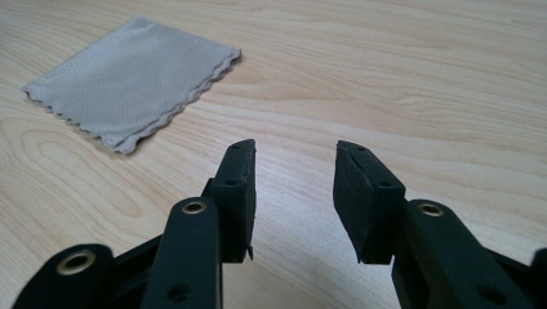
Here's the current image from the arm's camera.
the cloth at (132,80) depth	0.227 m
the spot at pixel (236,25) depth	0.272 m
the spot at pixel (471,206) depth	0.141 m
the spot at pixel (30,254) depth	0.144 m
